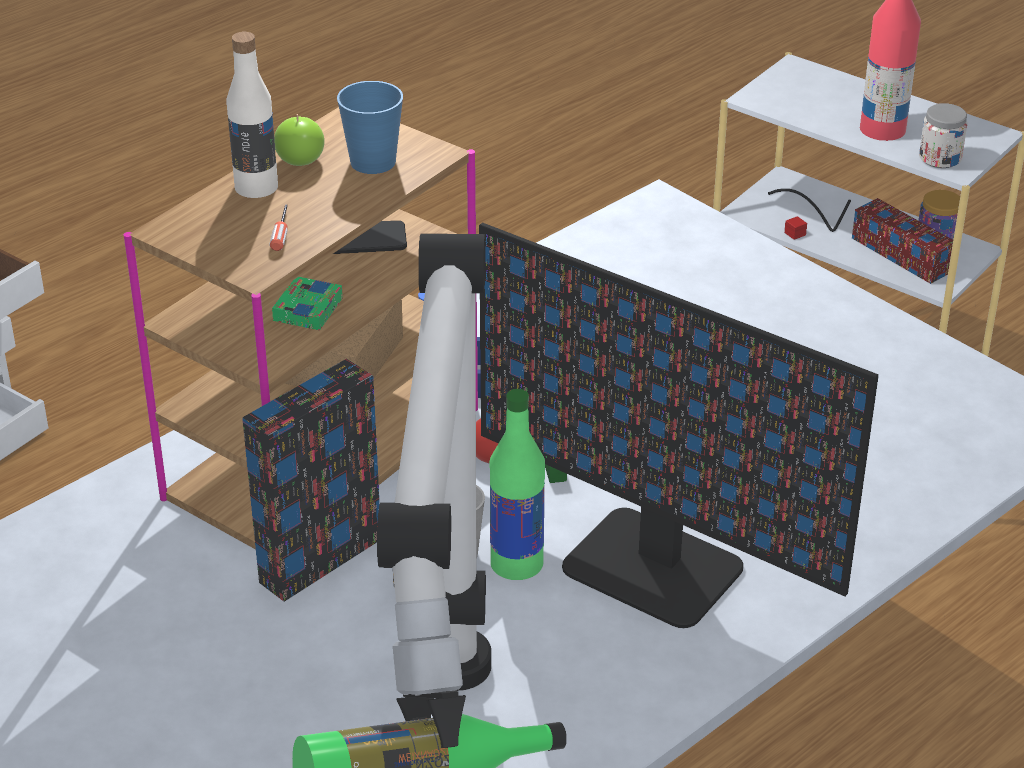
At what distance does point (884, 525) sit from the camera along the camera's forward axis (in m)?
2.958

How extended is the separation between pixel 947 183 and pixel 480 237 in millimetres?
1597

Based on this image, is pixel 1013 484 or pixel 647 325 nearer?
pixel 647 325

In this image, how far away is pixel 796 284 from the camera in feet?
11.305

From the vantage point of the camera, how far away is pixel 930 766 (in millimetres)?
3670

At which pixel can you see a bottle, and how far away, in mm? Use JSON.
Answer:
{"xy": [517, 496], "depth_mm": 2769}

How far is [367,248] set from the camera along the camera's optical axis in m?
2.949

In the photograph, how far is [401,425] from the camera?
311.7cm

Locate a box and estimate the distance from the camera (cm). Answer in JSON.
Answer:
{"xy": [313, 478], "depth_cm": 275.3}

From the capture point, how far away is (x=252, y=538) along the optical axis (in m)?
2.911

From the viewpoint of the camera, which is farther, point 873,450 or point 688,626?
point 873,450

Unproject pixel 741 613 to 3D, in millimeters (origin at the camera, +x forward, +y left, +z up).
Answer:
(2812, -318, -318)

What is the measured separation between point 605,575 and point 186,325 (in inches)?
26.85

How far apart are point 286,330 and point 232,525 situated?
322mm

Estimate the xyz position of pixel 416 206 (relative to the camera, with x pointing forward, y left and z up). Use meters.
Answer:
(5.155, 0.243, 0.451)

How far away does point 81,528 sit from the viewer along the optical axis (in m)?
2.950

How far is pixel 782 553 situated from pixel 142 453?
1.005 m

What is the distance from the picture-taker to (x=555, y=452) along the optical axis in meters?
2.871

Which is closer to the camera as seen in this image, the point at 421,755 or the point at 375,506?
the point at 421,755
